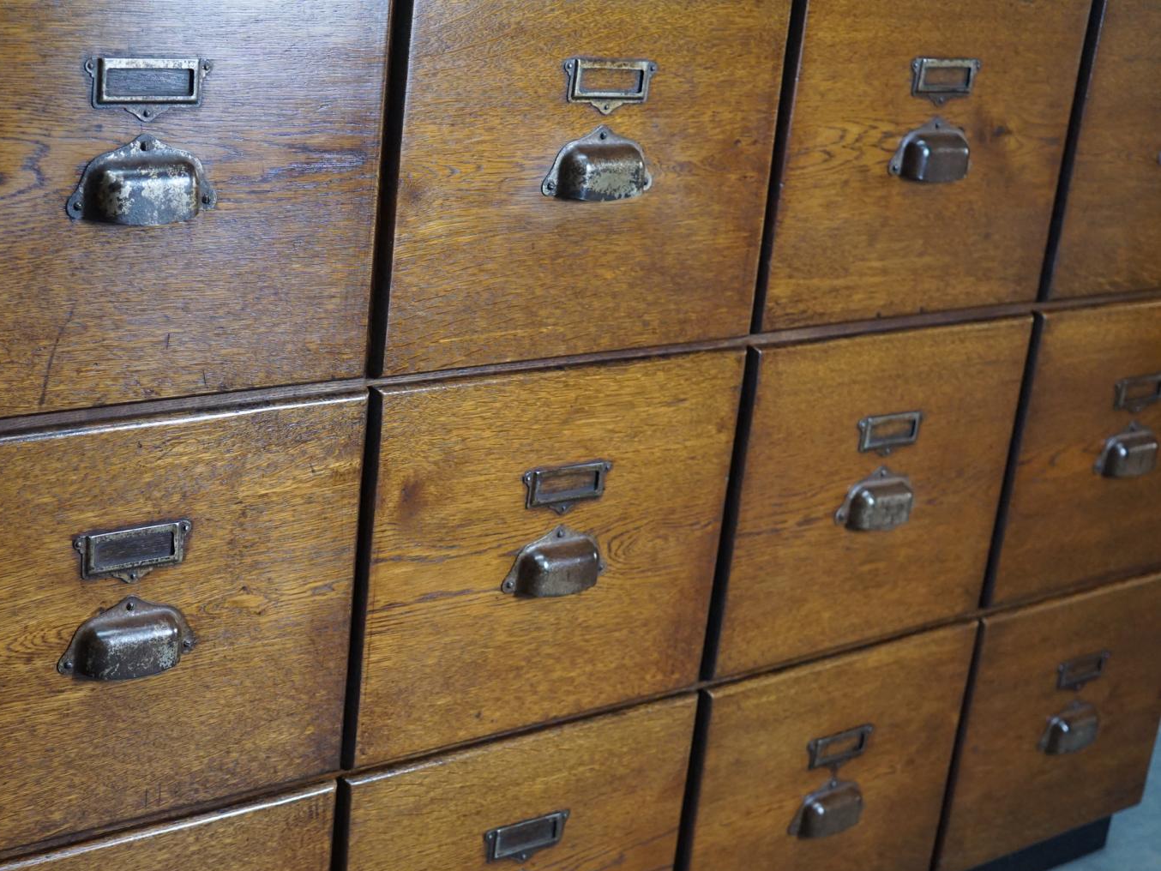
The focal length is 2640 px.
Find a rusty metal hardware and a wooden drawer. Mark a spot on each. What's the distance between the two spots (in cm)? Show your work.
Rusty metal hardware: pixel (142, 186), depth ~ 167.8 cm
Wooden drawer: pixel (116, 686), depth ~ 180.6 cm
Offset in the image plane ~ 32.8 cm
Depth offset = 180.6 - 167.8 = 12.8 cm
Total distance = sqrt(offset in the image plane**2 + depth offset**2) = sqrt(32.8**2 + 12.8**2) = 35.2 cm
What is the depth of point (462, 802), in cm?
203.7
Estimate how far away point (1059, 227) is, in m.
2.236
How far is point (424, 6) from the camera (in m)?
1.768
